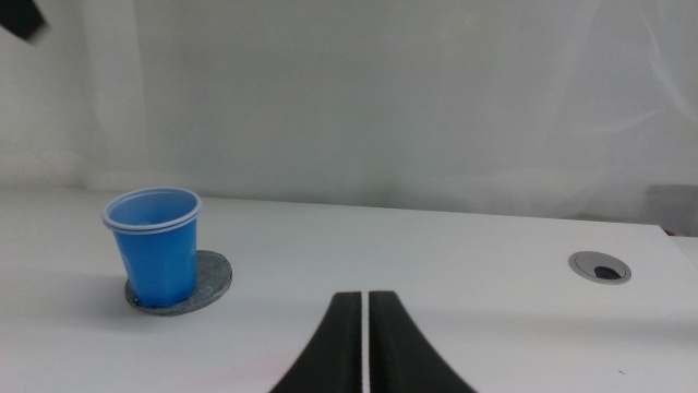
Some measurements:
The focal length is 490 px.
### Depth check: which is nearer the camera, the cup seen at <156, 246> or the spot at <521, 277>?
the cup seen at <156, 246>

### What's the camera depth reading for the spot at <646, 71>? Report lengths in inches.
22.0 inches

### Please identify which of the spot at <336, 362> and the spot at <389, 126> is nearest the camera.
the spot at <336, 362>

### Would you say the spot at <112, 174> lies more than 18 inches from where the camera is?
yes

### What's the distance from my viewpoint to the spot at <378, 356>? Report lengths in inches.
3.5 inches

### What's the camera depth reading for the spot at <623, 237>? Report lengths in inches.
22.2 inches

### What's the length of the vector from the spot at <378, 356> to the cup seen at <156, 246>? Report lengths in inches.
12.5 inches

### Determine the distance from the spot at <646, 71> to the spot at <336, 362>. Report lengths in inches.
23.9 inches

